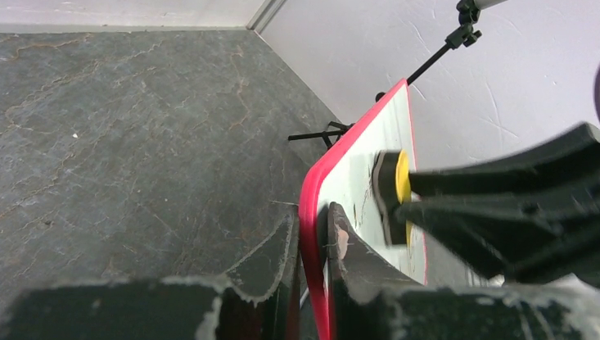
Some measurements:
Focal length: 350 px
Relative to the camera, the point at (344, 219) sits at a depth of 12.1 centimeters.
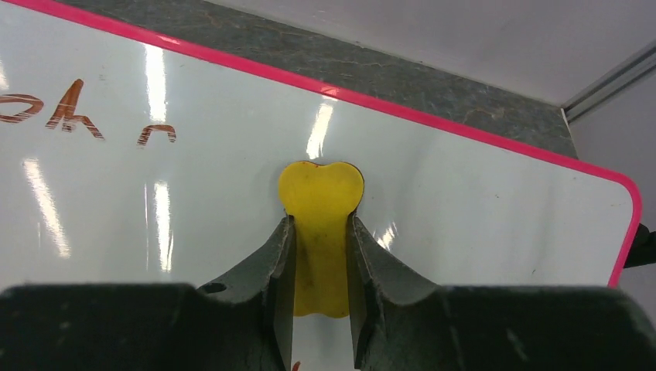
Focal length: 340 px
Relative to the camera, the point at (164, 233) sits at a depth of 14.9 centimeters.
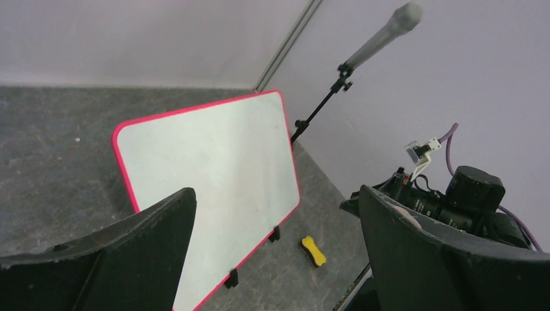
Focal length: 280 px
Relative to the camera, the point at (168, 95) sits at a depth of 76.5 centimeters.
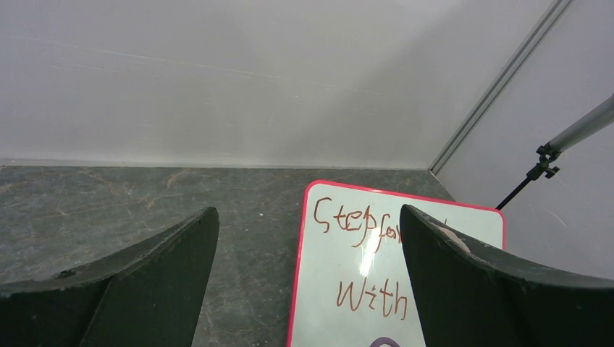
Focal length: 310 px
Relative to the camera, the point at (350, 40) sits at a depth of 66.3 centimeters.
